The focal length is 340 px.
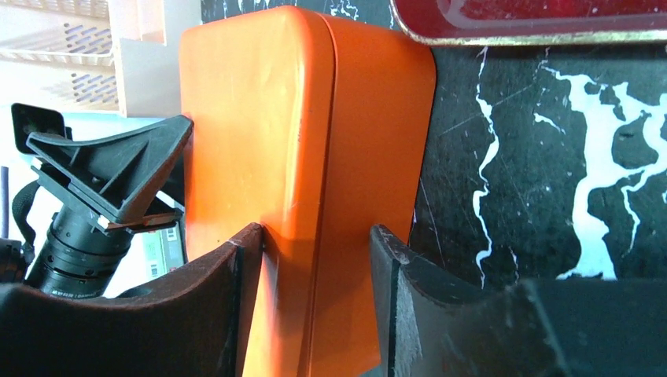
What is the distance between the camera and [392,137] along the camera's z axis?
5.45 inches

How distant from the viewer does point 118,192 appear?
240mm

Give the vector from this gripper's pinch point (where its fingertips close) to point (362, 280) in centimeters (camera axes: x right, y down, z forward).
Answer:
(2.1, 2.1, 0.1)

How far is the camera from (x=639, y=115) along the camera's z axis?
0.302 feet

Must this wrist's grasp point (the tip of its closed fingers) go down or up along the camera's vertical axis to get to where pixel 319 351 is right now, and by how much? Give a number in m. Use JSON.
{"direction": "down", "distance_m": 0.051}

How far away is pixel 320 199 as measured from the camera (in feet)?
0.41

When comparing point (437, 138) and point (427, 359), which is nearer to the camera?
point (427, 359)

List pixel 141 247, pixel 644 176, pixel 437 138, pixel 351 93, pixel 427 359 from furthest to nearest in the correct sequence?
1. pixel 141 247
2. pixel 437 138
3. pixel 351 93
4. pixel 644 176
5. pixel 427 359

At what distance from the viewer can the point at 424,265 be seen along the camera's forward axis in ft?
0.31

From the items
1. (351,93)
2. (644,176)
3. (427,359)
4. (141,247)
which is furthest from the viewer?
(141,247)

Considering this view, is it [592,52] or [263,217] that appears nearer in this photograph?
[592,52]

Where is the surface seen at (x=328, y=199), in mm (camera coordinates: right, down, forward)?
(-2, 3, 129)

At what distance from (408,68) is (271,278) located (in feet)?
0.32

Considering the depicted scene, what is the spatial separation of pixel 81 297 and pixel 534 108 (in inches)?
13.26

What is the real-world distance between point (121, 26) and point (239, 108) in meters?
0.36

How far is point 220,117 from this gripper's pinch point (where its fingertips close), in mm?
85

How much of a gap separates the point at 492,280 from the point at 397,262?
5.9 centimetres

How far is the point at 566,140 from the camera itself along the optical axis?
107mm

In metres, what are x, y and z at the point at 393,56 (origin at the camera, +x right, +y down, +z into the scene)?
(0.023, -0.051, 0.129)

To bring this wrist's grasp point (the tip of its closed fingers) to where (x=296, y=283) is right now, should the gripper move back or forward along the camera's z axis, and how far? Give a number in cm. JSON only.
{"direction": "back", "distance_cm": 1.9}

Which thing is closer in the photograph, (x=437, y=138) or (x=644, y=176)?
(x=644, y=176)

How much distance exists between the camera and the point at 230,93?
0.17 meters

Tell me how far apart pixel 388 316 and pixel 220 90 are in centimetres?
14.5

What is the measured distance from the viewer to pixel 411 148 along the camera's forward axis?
0.481ft

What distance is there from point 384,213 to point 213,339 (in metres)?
0.09

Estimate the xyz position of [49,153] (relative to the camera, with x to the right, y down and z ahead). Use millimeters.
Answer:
(-202, -27, 239)

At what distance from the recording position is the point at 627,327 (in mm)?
31
